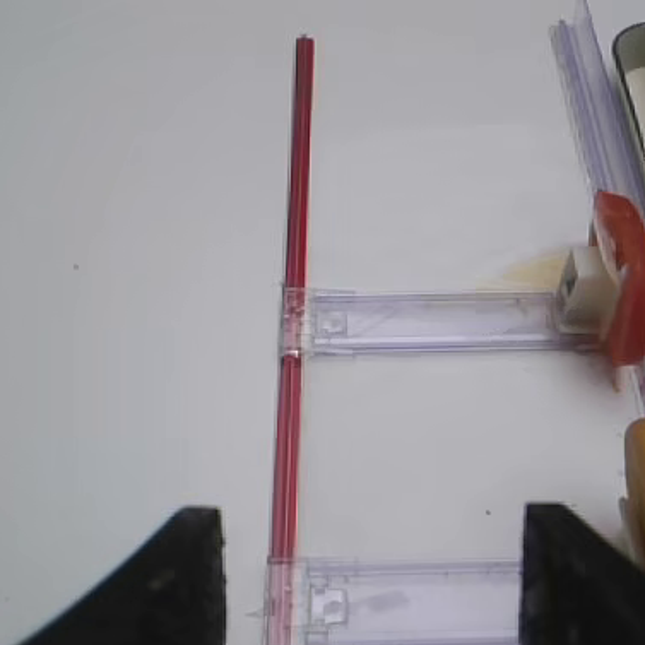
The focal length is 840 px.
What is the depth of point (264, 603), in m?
0.33
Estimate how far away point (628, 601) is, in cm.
8.9
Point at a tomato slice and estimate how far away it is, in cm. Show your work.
Position in the image: (618, 223)
Edges: (619, 195), (634, 364)
Apparent span = sqrt((634 - 619)^2 + (364 - 195)^2) = 170 px
Real span: about 7.3 cm
Distance from the camera = focal length * real span / apparent span = 840 * 7.3 / 170 = 36.1 cm
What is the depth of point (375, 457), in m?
0.36
